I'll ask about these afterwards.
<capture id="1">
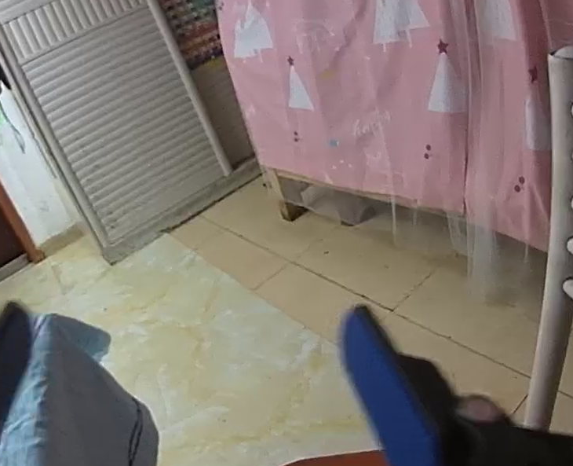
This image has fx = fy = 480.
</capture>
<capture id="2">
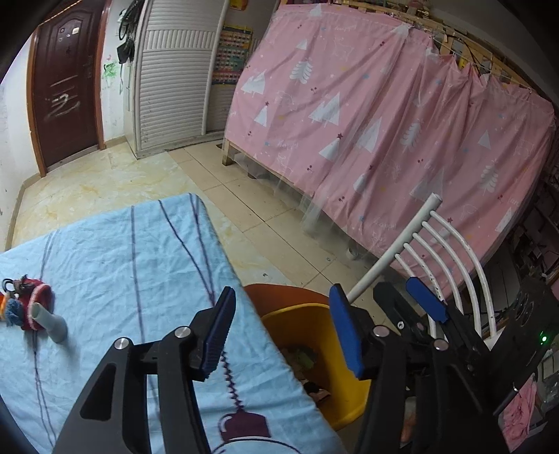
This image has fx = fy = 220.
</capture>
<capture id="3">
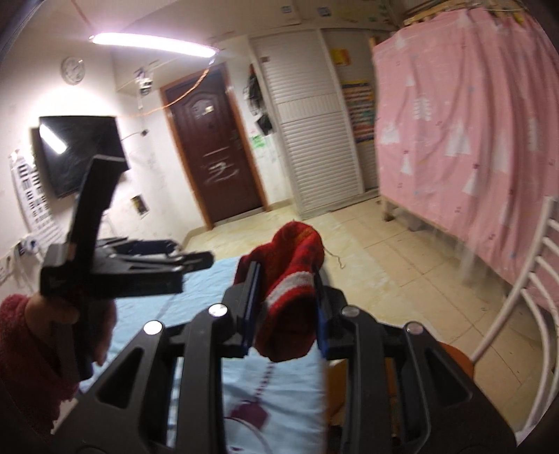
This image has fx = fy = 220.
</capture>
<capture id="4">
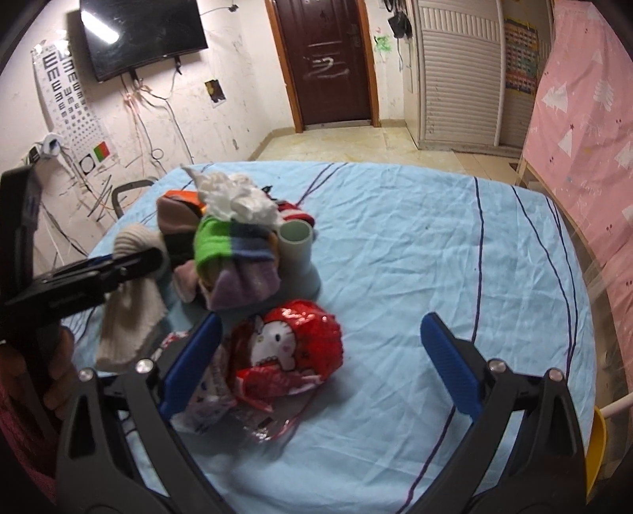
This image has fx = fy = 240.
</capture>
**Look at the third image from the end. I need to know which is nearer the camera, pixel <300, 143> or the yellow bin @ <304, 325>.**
Should be the yellow bin @ <304, 325>.

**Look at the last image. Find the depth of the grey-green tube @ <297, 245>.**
Maybe 0.13 meters.

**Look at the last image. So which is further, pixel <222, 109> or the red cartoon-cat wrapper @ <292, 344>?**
Pixel <222, 109> is deeper.

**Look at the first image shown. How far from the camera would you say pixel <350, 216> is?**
1.79 meters, roughly.

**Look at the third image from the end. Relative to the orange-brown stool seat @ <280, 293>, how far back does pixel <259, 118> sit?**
Roughly 0.71 meters.

